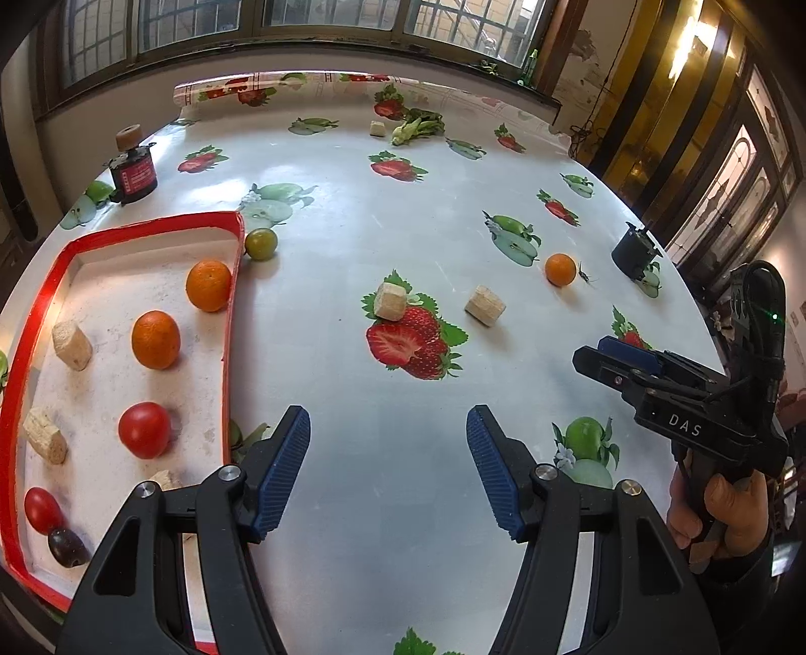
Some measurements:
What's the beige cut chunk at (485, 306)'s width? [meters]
0.026 meters
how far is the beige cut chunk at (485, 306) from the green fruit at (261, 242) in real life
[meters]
0.179 meters
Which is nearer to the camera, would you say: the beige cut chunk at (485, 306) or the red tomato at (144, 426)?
the red tomato
